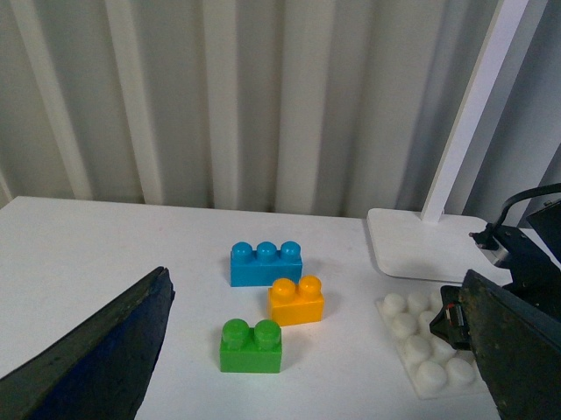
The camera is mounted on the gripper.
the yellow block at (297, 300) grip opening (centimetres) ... 6.8
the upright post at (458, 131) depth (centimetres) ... 51.1
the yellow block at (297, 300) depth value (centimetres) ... 41.6
